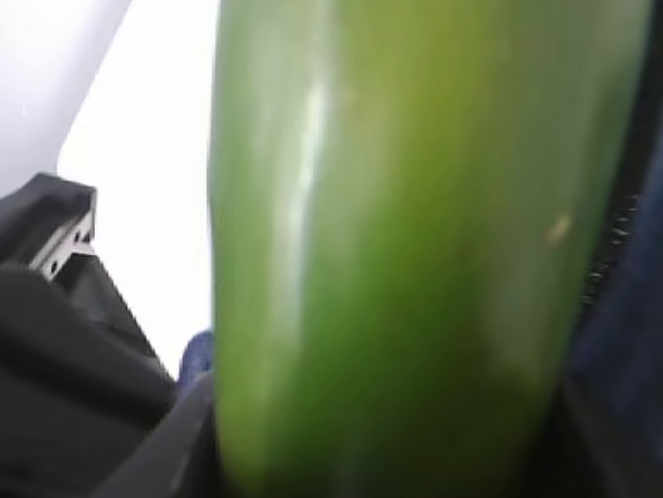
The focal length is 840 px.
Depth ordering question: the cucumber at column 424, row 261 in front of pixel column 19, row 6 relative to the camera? yep
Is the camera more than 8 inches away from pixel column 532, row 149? nope
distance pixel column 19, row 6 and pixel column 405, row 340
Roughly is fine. Estimated: 25 inches.
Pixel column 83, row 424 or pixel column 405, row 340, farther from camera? Pixel column 83, row 424, I'd say.
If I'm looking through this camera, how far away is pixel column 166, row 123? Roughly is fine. Close to 23 inches.
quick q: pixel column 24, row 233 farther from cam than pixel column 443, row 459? yep
